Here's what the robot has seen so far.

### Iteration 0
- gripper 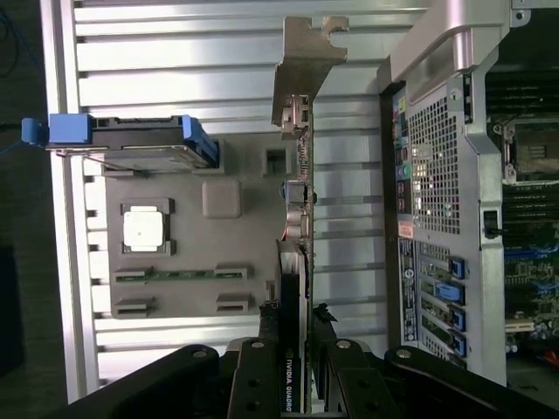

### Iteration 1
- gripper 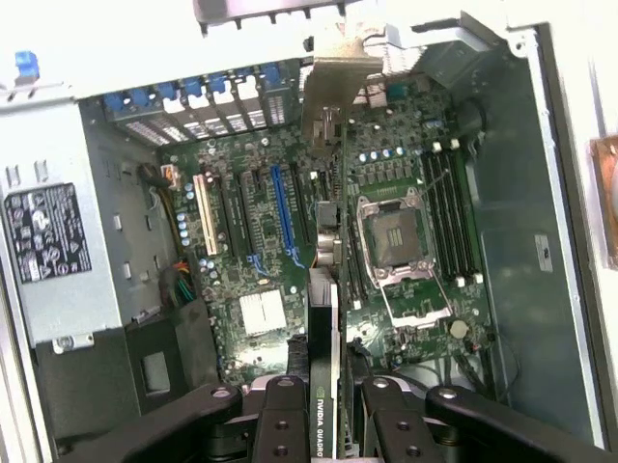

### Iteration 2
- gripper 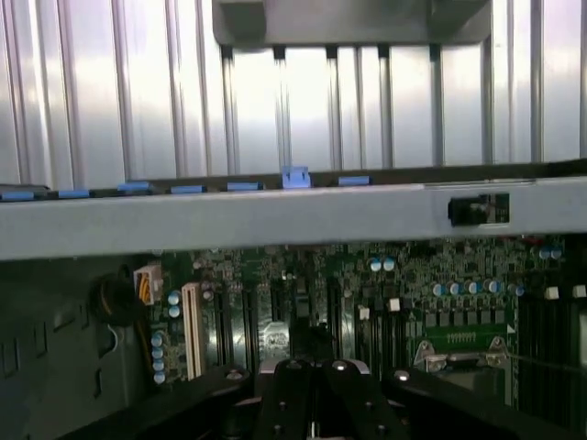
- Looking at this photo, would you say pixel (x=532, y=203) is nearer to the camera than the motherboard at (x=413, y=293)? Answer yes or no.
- Yes
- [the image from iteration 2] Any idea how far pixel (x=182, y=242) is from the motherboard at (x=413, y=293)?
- 0.203 metres
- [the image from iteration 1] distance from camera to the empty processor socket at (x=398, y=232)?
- 0.418 metres
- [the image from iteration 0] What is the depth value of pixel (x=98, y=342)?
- 0.403 metres
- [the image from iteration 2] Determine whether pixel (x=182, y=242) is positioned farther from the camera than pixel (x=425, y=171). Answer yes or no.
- No
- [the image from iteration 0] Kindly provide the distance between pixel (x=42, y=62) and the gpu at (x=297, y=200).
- 1.503 metres
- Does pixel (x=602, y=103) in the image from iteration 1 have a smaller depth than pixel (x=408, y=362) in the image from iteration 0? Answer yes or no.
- No
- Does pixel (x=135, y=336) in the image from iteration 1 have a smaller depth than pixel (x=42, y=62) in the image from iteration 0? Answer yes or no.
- Yes
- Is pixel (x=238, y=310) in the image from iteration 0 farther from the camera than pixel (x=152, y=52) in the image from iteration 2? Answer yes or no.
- Yes
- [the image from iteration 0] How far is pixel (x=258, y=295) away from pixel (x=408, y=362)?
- 0.312 metres
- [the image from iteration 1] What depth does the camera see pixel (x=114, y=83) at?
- 0.262 metres
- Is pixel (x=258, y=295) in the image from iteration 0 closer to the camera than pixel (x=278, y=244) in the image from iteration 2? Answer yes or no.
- No
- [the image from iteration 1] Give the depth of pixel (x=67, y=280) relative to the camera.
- 0.267 metres
